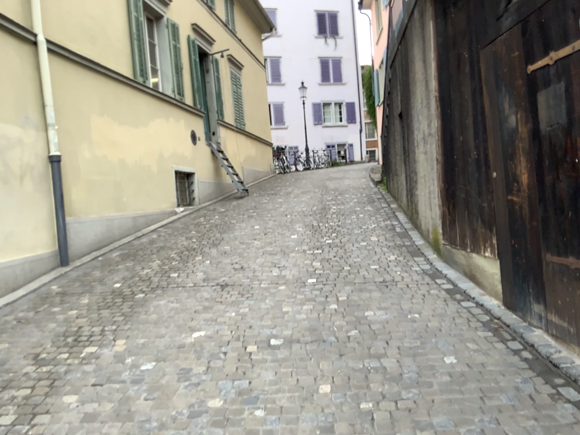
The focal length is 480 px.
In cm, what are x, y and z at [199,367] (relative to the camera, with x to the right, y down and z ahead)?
(-57, 100, 320)

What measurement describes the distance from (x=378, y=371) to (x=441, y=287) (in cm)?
175

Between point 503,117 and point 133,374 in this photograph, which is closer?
point 133,374

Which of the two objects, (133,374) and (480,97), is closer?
(133,374)

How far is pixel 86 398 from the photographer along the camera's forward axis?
2850mm

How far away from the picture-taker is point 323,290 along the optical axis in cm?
463

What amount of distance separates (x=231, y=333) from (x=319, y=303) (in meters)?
0.91

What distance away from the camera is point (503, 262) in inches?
151

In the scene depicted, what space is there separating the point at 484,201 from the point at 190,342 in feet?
8.85

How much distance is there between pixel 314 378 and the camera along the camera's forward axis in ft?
9.75

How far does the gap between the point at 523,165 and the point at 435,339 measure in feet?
4.58

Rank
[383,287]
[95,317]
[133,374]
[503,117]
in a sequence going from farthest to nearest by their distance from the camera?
[383,287] > [95,317] > [503,117] > [133,374]

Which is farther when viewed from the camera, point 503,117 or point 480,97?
point 480,97

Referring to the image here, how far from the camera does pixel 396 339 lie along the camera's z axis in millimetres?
3465

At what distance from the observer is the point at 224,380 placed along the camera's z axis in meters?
3.01

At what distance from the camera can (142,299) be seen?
4711 mm

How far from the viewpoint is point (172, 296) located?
4.71 metres

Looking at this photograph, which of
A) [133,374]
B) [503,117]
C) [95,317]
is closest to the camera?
[133,374]

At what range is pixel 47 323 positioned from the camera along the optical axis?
14.0 ft

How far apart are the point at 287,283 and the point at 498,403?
8.53 ft

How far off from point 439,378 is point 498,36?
2.53 m

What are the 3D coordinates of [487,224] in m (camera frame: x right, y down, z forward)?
(1.73, 0.06, 4.10)

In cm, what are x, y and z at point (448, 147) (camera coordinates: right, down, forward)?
(167, -72, 489)
